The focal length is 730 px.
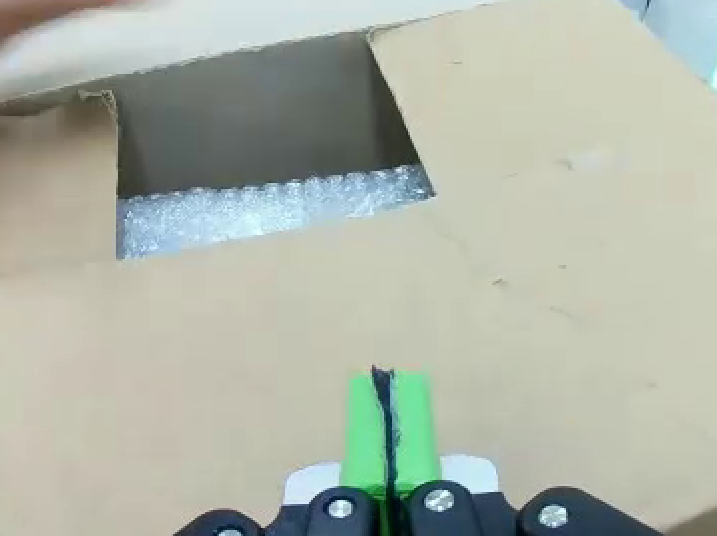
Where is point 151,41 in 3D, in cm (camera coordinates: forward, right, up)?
(32.4, -9.8, 10.7)

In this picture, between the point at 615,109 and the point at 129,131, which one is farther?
the point at 129,131

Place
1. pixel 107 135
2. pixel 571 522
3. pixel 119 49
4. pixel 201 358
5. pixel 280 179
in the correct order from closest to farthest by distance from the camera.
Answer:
pixel 571 522, pixel 201 358, pixel 107 135, pixel 119 49, pixel 280 179

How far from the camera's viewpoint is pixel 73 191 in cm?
25.4

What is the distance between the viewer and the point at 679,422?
0.16m

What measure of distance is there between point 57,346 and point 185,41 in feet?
0.60

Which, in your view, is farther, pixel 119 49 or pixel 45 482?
pixel 119 49

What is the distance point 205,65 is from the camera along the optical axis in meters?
0.31

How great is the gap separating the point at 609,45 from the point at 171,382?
0.739 ft

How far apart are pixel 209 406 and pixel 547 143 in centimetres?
14.6

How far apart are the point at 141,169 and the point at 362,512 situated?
10.64 inches

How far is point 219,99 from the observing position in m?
0.33

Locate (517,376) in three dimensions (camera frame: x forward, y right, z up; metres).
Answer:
(0.173, 0.038, -0.027)

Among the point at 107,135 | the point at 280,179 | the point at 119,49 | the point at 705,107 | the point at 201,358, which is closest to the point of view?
the point at 201,358

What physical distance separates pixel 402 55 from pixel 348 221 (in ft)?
0.36

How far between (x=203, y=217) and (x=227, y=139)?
9.0 cm

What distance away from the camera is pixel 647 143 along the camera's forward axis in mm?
239

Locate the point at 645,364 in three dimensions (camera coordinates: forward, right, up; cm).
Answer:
(17.2, 7.2, -2.5)

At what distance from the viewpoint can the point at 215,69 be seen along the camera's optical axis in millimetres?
316

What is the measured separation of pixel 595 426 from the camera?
15.9 centimetres

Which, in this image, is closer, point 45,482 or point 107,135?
point 45,482

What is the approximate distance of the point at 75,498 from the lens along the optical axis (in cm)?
15.4

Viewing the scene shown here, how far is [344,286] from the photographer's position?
202 mm
